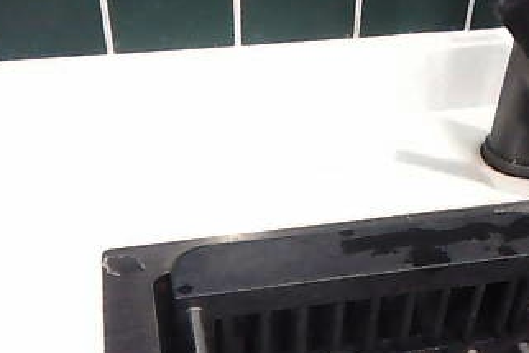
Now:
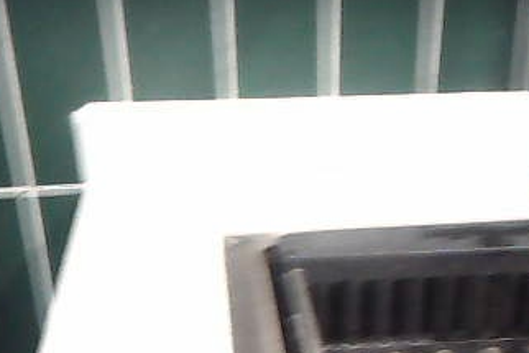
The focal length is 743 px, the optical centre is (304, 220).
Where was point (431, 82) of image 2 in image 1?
[353, 25]
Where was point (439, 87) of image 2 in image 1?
[365, 29]
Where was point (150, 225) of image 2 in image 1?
[12, 240]
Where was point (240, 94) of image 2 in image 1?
[116, 48]
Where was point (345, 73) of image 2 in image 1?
[252, 13]
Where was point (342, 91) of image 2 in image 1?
[246, 39]
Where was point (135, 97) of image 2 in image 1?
out of view
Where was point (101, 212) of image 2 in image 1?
out of view
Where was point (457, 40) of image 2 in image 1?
out of view
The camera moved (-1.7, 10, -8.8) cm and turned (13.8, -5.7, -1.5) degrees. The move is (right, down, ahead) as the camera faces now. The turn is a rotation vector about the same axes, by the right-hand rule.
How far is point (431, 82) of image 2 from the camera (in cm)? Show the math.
In image 1: (353, 25)
Lens distortion: small
Without the rotation = (353, 25) rotated by (-13.8, 5.7, 1.5) degrees = (428, 209)
Shift in y = 209 - 82 = 127 px
Pixels from centre = 209 - 220 = -11 px
Depth = (focal length × move down - pixels from centre × move ahead) / shift = (743 × 10 - (-11) × (-8.8)) / 127 = (7430 - 96.8) / 127 = 7333.2 / 127 = 57.7 cm
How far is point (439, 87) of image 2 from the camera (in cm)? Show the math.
In image 1: (365, 29)
Lens distortion: small
Without the rotation = (365, 29) rotated by (-13.8, 5.7, 1.5) degrees = (440, 213)
Shift in y = 213 - 87 = 126 px
Pixels from centre = 213 - 220 = -7 px
Depth = (focal length × move down - pixels from centre × move ahead) / shift = (743 × 10 - (-7) × (-8.8)) / 126 = (7430 - 61.6) / 126 = 7368.4 / 126 = 58.5 cm
